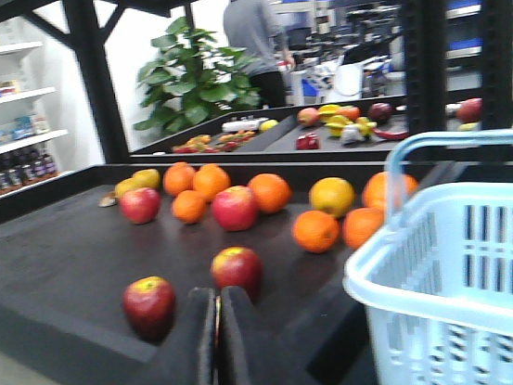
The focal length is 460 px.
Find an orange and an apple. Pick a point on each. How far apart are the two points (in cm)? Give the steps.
Orange: at (273, 193), depth ≈ 98.7 cm
Apple: at (148, 298), depth ≈ 61.5 cm
Offset across the image ≈ 26.4 cm
Depth offset = 98.7 - 61.5 = 37.2 cm
Distance = √(offset across the image² + depth offset²) = √(26.4² + 37.2²) = 45.6 cm
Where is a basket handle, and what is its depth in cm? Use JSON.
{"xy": [495, 135], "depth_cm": 39.0}
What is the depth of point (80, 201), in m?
1.461
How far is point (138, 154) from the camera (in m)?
1.721
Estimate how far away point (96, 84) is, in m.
1.548
